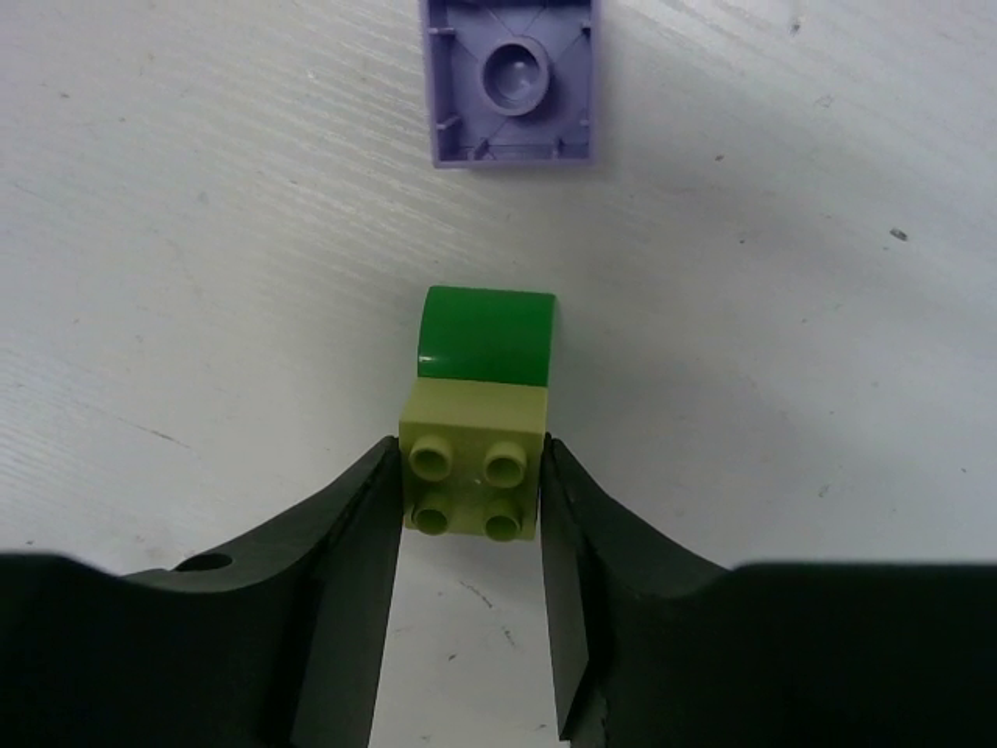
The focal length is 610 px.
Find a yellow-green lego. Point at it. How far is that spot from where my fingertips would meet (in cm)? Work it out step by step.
Where the fingertips would meet: at (473, 451), depth ≈ 14.9 cm
Yellow-green lego: at (469, 435), depth ≈ 13.1 cm
Forward = object depth - fingertip depth = 13.1 - 14.9 = -1.8 cm
Right of the fingertips ≈ 0.0 cm
Down from the fingertips ≈ -0.5 cm
Total distance = sqrt(forward^2 + right^2 + down^2) = sqrt((-1.8)^2 + 0.0^2 + (-0.5)^2) = 1.9 cm
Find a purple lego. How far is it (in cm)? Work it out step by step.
Position in the image: (510, 63)
Edge pixels: (427, 84), (592, 84)
Apparent size = 592 - 427 = 165 px
Physical size ≈ 3.0 cm
Depth = focal length * physical size / apparent size = 610 * 3.0 / 165 = 11.1 cm
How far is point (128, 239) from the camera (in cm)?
15.9
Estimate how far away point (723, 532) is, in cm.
18.5
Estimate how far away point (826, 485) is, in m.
0.173
